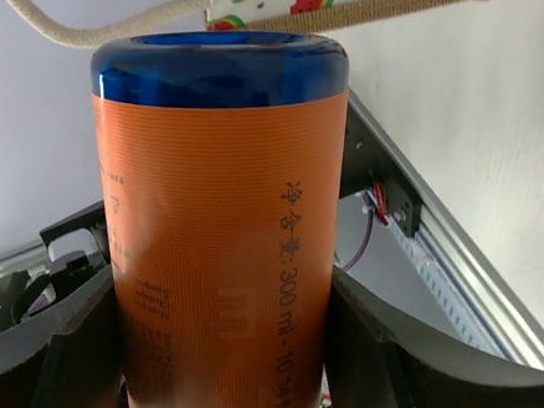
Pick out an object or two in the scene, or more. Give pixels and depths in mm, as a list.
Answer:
- bottle (220, 272): 92 mm

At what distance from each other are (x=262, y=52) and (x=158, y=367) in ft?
0.224

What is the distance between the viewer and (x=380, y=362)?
8.2 centimetres

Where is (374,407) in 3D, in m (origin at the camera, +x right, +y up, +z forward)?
(0.018, -0.036, 0.087)

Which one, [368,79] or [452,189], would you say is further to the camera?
[368,79]

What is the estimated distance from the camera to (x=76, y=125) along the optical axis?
76.0 centimetres

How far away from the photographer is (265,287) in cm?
9.5

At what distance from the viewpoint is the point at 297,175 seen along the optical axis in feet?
0.300

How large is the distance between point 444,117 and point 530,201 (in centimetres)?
9.7

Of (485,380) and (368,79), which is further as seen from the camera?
(368,79)

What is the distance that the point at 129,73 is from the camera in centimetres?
8.3

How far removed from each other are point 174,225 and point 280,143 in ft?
0.081

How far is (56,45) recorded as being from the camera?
2.156ft

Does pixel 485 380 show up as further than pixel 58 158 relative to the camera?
No

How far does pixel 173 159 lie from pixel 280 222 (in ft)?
0.076

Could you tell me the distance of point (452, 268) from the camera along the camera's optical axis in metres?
0.470

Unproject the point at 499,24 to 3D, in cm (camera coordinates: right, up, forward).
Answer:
(12.7, 10.1, 28.2)

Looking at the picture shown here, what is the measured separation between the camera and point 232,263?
3.60 inches
